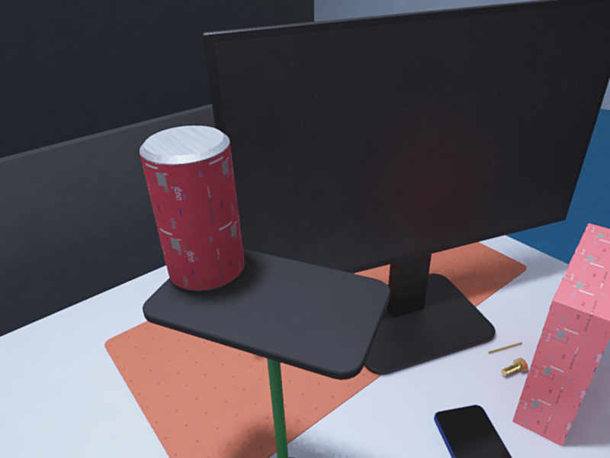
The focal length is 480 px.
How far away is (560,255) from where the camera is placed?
204.5cm

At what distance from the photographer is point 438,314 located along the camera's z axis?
2.504ft

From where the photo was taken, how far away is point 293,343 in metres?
0.345

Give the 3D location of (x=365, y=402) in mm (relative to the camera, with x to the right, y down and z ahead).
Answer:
(82, 234, 643)

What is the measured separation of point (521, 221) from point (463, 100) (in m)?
0.250

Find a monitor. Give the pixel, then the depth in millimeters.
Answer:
(409,144), 587 millimeters

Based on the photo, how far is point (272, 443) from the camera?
59.5cm

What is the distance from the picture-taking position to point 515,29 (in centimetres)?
55.5

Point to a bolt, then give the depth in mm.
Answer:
(516, 366), 670 mm

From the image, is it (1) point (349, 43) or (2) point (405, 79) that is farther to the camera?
(2) point (405, 79)

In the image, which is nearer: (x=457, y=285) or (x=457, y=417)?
(x=457, y=417)

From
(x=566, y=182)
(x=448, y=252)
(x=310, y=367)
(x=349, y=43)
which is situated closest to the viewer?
(x=310, y=367)

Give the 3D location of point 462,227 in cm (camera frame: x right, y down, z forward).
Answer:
(22.9, -0.3, 69.3)

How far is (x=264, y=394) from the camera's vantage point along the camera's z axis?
2.155 ft

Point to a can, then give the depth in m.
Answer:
[194, 205], 0.348 m

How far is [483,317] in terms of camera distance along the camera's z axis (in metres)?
0.756

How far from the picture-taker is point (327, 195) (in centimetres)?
58.5

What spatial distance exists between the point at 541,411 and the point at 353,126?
41.0cm

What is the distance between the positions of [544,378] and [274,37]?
1.576ft

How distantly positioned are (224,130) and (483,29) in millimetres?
314

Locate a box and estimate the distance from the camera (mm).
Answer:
(569,341), 510 mm
